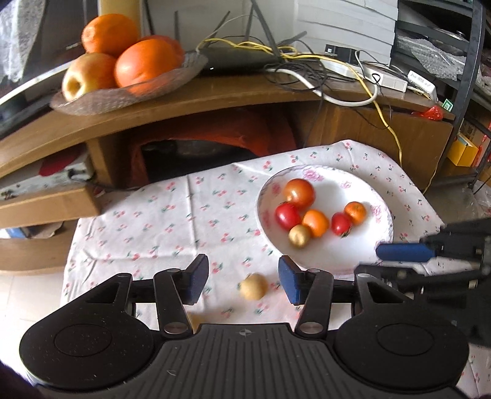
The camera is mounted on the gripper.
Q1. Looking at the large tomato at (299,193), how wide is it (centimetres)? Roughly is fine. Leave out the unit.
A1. 4

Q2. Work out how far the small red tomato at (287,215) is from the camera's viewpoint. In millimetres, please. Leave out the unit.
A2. 272

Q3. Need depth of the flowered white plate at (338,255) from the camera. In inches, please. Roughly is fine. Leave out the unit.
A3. 10

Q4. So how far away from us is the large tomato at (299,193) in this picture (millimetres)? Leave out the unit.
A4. 284

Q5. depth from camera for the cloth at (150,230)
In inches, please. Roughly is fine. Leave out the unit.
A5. 11

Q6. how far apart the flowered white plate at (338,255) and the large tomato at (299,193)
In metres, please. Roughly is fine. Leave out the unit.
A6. 0.09

